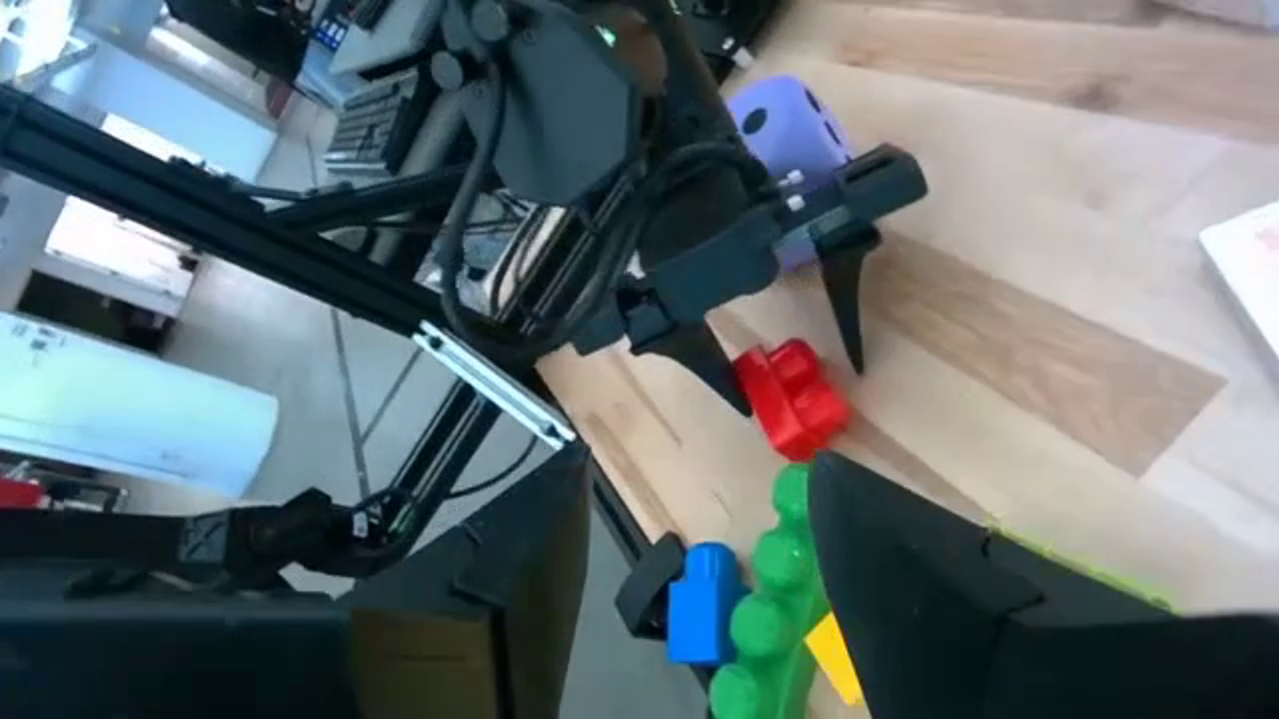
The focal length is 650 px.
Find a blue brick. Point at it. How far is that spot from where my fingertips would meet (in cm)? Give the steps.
Where the fingertips would meet: pixel (702, 473), depth ≈ 10.9 cm
Blue brick: pixel (708, 592), depth ≈ 32.2 cm
Forward = object depth − fingertip depth = 32.2 − 10.9 = 21.3 cm
Right of the fingertips ≈ 2.4 cm
Down from the fingertips ≈ 9.5 cm
Distance = √(forward² + right² + down²) = √(21.3² + 2.4² + 9.5²) = 23.4 cm
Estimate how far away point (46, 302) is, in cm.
448.4
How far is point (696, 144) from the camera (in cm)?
28.1
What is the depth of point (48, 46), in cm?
415.3
